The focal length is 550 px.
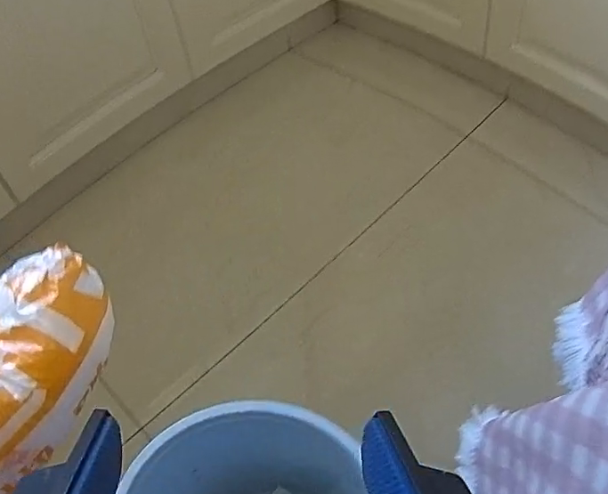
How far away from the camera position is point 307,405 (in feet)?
2.47

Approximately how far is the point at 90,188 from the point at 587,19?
1.01 metres

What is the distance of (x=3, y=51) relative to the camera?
2.438 ft

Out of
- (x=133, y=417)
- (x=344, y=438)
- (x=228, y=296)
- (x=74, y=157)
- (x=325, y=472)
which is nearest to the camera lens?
(x=344, y=438)

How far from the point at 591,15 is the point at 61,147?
994 millimetres

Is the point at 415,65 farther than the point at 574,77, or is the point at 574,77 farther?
the point at 415,65

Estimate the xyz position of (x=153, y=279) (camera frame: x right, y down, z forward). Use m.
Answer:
(-0.253, 0.053, 0.903)

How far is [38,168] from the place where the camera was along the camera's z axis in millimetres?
924

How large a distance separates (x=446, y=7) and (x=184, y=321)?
0.82 metres

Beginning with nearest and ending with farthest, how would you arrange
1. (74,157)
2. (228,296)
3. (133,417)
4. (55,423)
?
(55,423), (133,417), (228,296), (74,157)

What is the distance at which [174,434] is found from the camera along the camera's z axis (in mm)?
470

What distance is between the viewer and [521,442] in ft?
0.86

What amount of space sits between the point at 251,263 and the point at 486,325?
0.39 m

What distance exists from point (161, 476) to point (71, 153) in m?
0.70

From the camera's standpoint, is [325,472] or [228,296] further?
[228,296]

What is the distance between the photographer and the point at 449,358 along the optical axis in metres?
0.78

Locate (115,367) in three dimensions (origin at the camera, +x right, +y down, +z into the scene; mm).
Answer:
(-293, 187, 807)

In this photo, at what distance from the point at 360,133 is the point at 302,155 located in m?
0.13

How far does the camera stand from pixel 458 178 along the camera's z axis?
98.7cm

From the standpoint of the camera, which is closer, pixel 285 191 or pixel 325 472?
pixel 325 472

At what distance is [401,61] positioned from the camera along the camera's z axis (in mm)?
1214

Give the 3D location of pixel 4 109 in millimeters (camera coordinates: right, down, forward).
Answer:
(-496, -240, 805)

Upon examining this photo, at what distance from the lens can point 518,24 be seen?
0.95m
